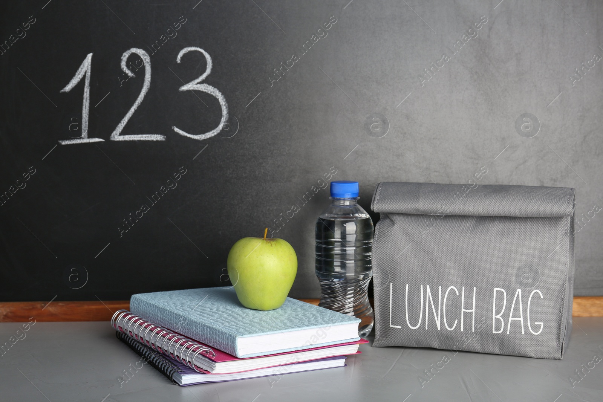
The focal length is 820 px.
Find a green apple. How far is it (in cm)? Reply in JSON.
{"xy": [262, 271], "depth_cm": 84.9}
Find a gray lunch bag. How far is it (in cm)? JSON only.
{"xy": [475, 267], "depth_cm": 86.0}
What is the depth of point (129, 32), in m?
0.985
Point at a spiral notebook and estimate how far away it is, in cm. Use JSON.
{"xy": [214, 355], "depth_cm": 77.4}
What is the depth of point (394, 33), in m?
0.983
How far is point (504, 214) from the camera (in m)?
0.848
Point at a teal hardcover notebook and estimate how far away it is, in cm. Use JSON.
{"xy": [244, 322], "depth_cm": 81.6}
